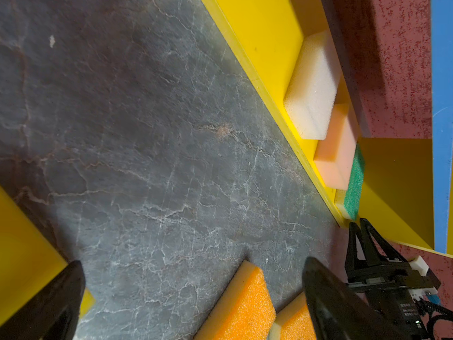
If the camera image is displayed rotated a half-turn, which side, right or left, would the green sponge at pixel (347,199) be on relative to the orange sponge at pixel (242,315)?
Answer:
left
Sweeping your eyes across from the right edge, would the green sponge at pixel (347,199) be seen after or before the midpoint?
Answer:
before
